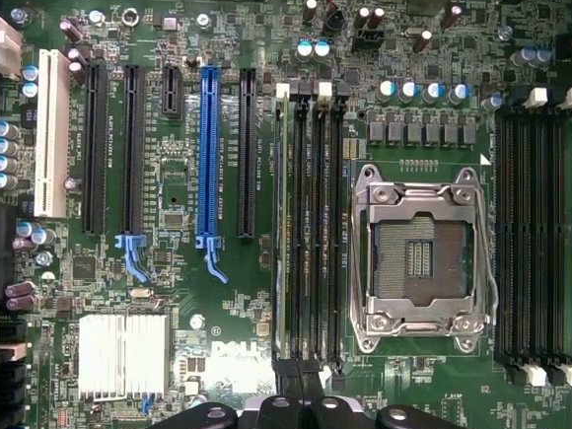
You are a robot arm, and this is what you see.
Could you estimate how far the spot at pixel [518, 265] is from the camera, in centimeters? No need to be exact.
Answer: That's 22 cm.
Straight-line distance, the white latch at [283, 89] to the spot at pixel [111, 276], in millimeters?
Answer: My estimate is 136 mm.
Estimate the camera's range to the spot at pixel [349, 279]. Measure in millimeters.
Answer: I'd estimate 215 mm.
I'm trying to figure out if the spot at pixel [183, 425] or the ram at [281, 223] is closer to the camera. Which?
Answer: It's the spot at pixel [183, 425].
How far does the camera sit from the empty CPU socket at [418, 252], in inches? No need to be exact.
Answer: Roughly 9 in.
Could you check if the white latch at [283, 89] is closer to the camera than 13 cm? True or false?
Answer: False.
